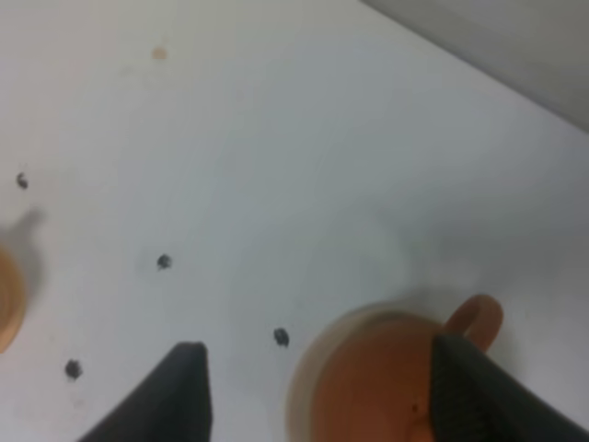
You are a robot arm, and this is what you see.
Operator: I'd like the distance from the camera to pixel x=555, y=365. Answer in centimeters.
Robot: around 30.7 centimeters
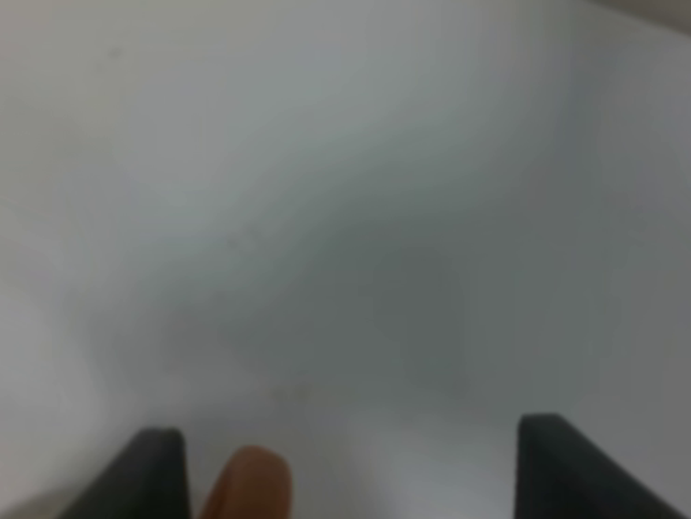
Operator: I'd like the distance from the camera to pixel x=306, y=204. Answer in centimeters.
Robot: around 19.4 centimeters
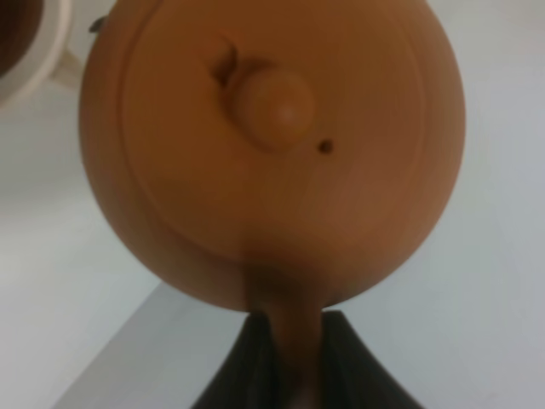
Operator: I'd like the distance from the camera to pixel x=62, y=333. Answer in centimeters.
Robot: around 34.3 centimeters
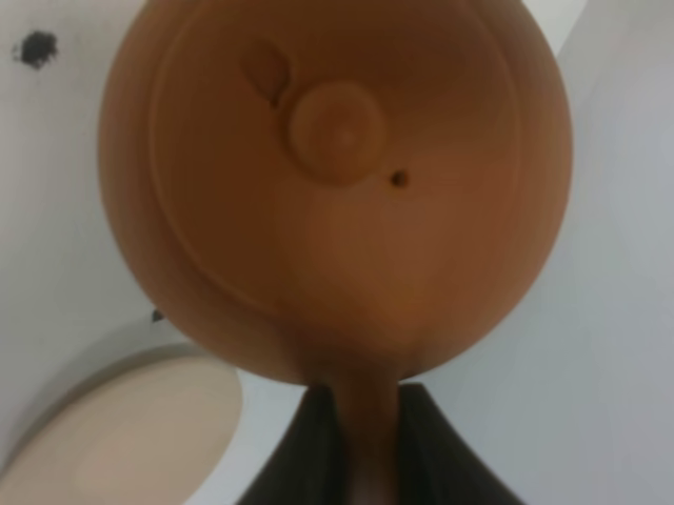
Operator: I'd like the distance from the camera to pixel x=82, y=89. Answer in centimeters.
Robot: around 17.8 centimeters
